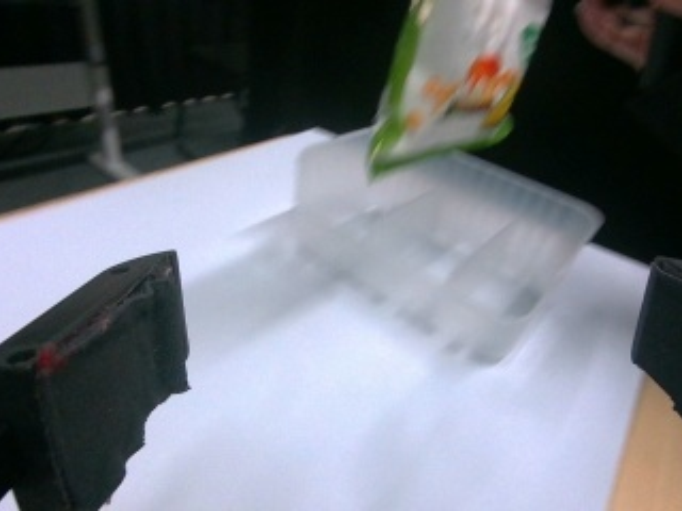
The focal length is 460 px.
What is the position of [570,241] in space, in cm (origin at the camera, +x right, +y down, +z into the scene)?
(19.3, -1.2, 37.8)

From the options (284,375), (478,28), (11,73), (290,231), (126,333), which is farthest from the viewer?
(11,73)

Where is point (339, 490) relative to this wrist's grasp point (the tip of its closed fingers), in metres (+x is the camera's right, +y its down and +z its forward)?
(-0.016, 0.122, 0.141)

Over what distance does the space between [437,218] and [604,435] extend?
238 mm

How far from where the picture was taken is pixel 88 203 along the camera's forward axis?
1.505ft

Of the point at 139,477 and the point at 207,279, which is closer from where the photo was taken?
the point at 139,477

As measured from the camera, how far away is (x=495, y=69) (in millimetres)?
269

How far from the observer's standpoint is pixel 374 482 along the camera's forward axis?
0.26 metres

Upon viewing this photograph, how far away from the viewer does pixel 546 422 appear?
304 mm

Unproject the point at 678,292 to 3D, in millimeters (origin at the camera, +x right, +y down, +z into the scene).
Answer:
(57, 6, 75)

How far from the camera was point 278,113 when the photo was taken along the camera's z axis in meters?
1.52

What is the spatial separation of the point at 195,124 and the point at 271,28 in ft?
3.53

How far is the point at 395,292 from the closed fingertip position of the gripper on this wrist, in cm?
26.1

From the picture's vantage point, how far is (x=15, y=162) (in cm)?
182.8

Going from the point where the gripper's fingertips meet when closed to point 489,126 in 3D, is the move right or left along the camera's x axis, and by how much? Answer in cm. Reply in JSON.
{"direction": "right", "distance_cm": 8.2}

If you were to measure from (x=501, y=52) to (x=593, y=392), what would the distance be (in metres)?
0.25

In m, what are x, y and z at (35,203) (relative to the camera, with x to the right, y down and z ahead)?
(-1.032, -0.177, 1.614)

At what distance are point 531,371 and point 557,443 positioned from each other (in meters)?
0.06

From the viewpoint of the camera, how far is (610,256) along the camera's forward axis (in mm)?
494

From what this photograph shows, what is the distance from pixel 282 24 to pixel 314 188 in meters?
1.14

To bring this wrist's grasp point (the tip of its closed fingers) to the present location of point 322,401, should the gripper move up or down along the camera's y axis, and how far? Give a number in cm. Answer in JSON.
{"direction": "down", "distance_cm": 8.7}

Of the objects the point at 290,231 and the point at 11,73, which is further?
the point at 11,73

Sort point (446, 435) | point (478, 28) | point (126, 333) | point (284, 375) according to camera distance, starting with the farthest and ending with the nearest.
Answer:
point (284, 375) → point (446, 435) → point (478, 28) → point (126, 333)

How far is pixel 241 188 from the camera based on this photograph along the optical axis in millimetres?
521

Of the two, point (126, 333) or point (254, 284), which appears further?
point (254, 284)

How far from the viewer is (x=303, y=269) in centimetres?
41.2

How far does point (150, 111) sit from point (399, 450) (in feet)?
8.05
